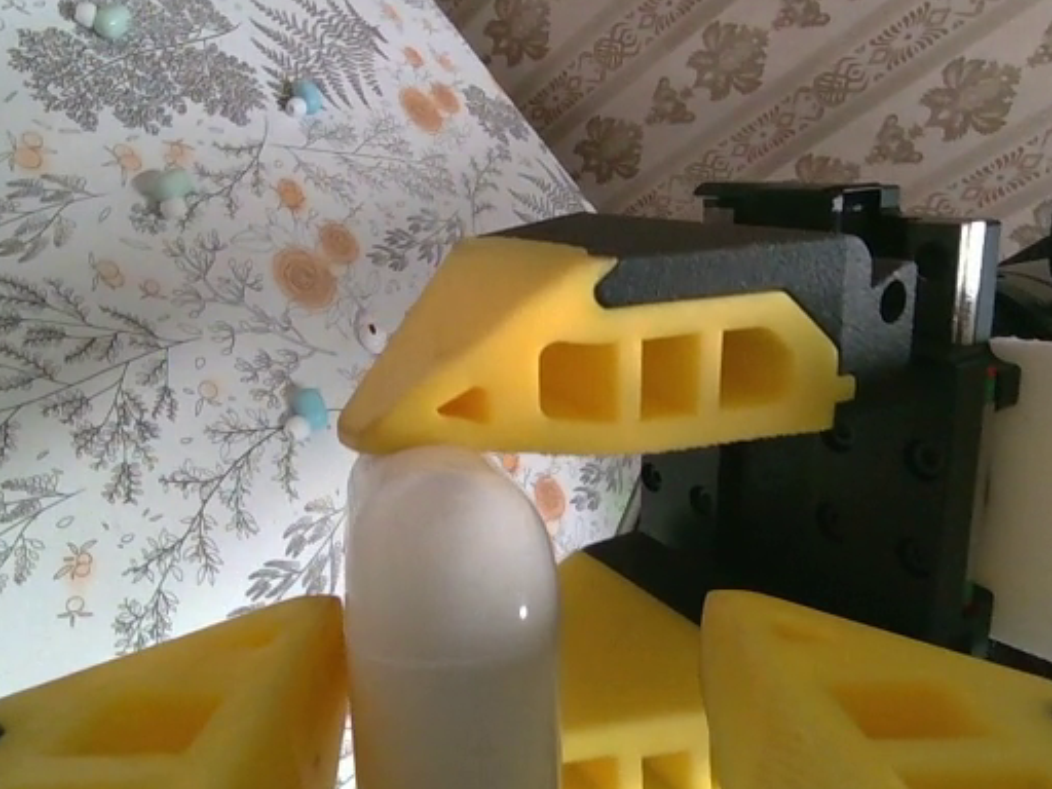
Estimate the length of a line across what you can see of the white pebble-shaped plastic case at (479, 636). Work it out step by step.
Actual span ≈ 2.1 cm
Endpoints: (348, 639), (557, 635)
Span in the image = √((557 - 348)² + (639 - 635)²) = 209 px
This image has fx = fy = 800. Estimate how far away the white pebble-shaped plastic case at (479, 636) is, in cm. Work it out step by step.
Distance = focal length × actual span / span in the image = 800 × 2.1 / 209 = 8.0 cm
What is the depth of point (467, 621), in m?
0.074
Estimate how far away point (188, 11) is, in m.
0.470
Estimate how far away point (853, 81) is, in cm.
66.1
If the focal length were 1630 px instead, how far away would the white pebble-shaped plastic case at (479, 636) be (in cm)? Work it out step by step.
Distance = focal length × actual span / span in the image = 1630 × 2.1 / 209 = 16.4 cm
